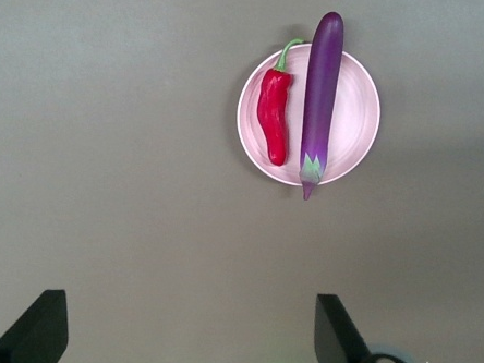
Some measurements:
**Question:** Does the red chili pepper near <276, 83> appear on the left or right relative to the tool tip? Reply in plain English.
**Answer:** In this image, the red chili pepper near <276, 83> sits on the gripper's right.

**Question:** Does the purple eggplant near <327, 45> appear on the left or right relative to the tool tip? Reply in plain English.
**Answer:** In this image, the purple eggplant near <327, 45> sits on the gripper's right.

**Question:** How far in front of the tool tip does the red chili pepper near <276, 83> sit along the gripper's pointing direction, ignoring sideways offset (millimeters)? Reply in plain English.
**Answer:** To be level with the red chili pepper near <276, 83>, the gripper must still advance 404 mm.

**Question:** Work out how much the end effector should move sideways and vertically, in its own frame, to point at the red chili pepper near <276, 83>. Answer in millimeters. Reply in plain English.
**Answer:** The sideways and vertical offset from the gripper's axis to the red chili pepper near <276, 83> is 86 mm right and 127 mm up.

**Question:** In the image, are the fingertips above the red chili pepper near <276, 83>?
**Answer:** No.

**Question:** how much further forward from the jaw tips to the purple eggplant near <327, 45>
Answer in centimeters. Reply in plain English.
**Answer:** Ignoring sideways offset, the purple eggplant near <327, 45> is ahead of the fingertips along the approach axis by 37.9 cm.

